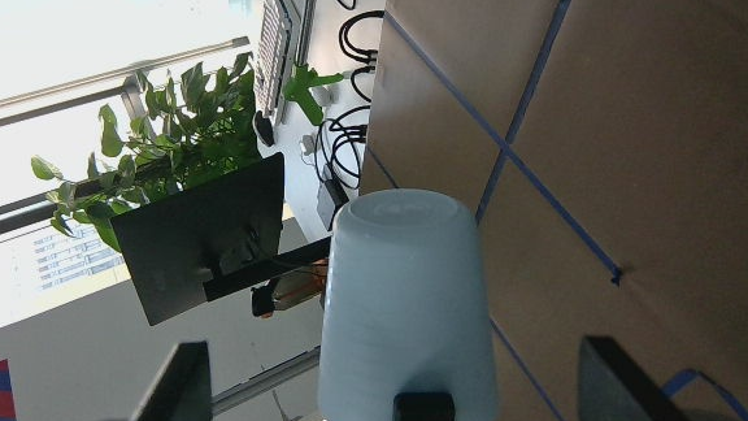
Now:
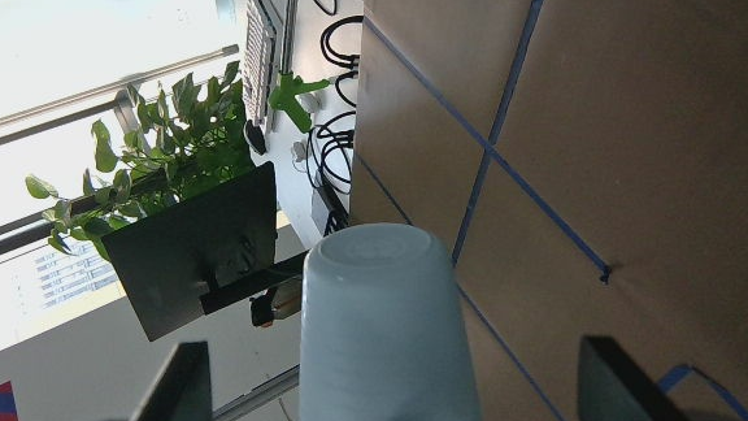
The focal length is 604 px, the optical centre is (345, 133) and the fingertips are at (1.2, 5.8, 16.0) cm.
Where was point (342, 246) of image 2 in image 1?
[371, 207]
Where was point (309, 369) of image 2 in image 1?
[334, 324]
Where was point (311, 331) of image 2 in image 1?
[338, 287]
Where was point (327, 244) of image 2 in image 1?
[357, 205]
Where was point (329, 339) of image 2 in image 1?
[355, 295]
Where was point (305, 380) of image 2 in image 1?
[330, 335]
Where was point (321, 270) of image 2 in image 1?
[351, 228]
